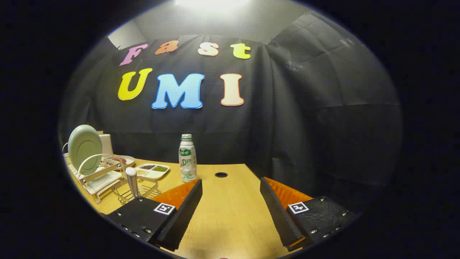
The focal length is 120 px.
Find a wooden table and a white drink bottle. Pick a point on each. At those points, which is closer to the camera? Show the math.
Wooden table: at (230, 212), depth ≈ 20.4 cm
White drink bottle: at (187, 158), depth ≈ 36.6 cm
Depths: 20.4 < 36.6
Answer: wooden table
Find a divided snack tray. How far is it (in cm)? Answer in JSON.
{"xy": [152, 170], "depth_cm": 37.7}
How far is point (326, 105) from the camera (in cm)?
41.9
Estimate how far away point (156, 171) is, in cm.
38.1
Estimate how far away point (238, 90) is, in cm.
79.4
